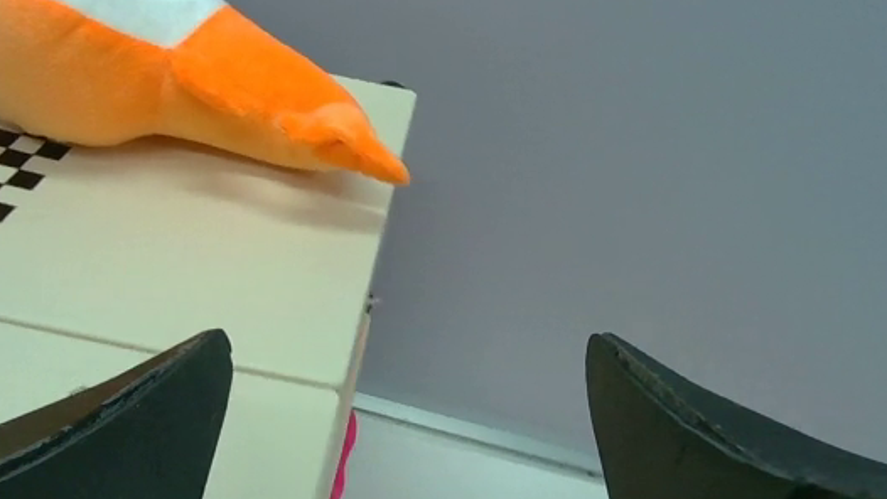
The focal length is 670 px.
Input: Is the rounded orange shark @ (93, 46) at a distance of less than 30 cm from the tips of the gripper fingers?
1: Yes
2: No
Output: 1
